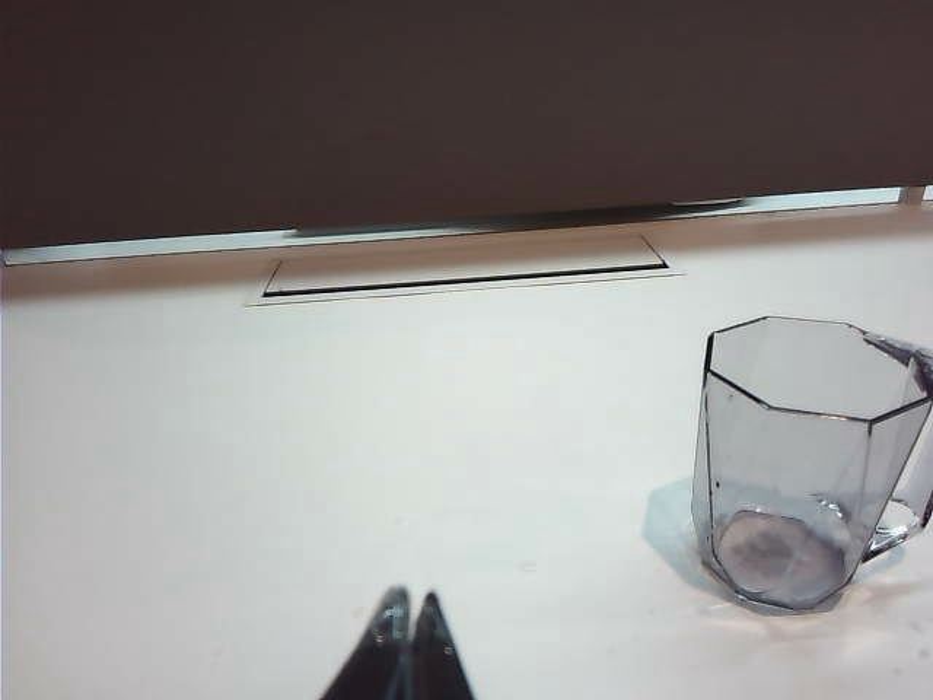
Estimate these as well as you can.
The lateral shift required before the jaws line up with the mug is 12.9cm to the right.
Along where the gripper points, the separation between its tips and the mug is 12.5cm.
